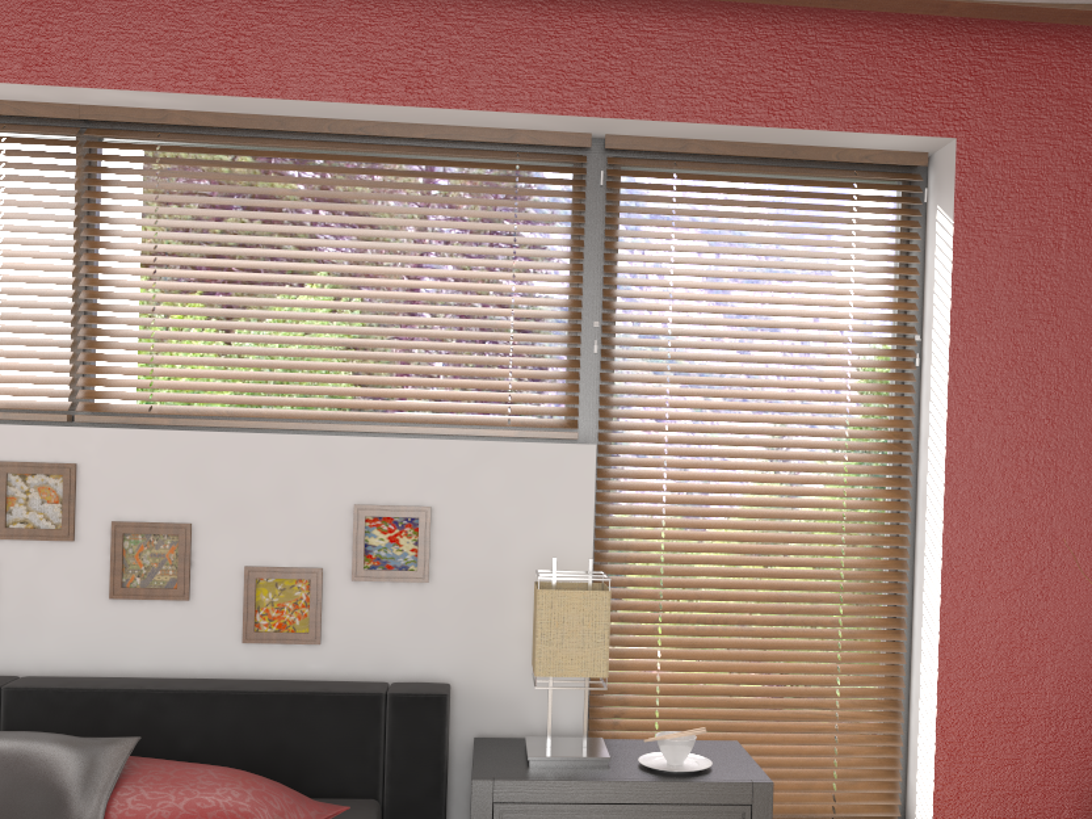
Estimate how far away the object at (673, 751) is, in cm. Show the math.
Endpoints: (655, 738), (697, 738)
True size ≈ 10.1 cm
Size in pixels = 697 - 655 = 42 px
Focal length ≈ 1160 px
Distance = focal length * true size / size in pixels = 1160 * 10.1 / 42 = 279.0 cm
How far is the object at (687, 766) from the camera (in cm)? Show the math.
Endpoints: (638, 762), (712, 763)
True size ≈ 18.0 cm
Size in pixels = sqrt((712 - 638)^2 + (763 - 762)^2) = 74 px
Distance = focal length * true size / size in pixels = 1160 * 18.0 / 74 = 282.2 cm
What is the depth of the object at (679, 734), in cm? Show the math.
Endpoints: (645, 738), (706, 731)
True size ≈ 14.9 cm
Size in pixels = sqrt((706 - 645)^2 + (738 - 731)^2) = 61 px
Distance = focal length * true size / size in pixels = 1160 * 14.9 / 61 = 283.3 cm
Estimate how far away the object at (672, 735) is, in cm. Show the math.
Endpoints: (645, 739), (705, 732)
True size ≈ 14.6 cm
Size in pixels = sqrt((705 - 645)^2 + (739 - 732)^2) = 60 px
Distance = focal length * true size / size in pixels = 1160 * 14.6 / 60 = 282.3 cm
